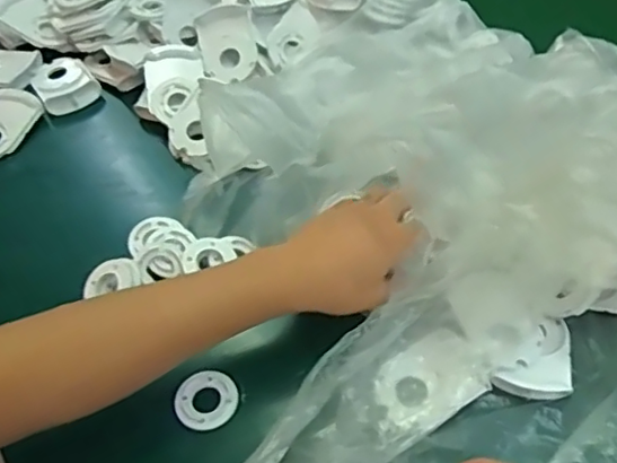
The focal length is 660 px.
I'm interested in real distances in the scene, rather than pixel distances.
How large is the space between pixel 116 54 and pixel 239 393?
16.09 inches

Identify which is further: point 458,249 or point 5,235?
point 5,235

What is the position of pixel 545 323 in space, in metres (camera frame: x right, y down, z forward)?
(0.184, 0.071, 0.510)

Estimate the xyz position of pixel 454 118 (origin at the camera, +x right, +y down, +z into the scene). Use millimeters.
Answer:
(107, -83, 482)

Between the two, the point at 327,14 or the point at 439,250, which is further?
the point at 327,14

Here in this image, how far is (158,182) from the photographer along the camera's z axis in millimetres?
628

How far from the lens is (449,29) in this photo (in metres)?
0.658

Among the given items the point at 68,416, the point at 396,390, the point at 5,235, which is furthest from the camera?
the point at 5,235

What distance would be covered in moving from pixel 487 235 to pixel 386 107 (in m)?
0.129

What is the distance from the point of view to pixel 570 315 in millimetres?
513

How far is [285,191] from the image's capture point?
546mm

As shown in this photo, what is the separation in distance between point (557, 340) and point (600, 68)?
25.1 cm

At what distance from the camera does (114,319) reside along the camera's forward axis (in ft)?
1.398

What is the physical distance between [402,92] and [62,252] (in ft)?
1.041

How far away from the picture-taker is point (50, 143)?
0.669 meters

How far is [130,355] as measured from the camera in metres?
0.428

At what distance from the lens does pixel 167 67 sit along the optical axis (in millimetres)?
662

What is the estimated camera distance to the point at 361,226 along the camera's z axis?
0.483 m

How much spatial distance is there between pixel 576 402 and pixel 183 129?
421mm

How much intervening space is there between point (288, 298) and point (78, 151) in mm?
315

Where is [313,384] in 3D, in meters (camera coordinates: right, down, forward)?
(0.003, 0.107, 0.464)

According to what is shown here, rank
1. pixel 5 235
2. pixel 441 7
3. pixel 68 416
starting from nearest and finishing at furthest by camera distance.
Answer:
1. pixel 68 416
2. pixel 5 235
3. pixel 441 7
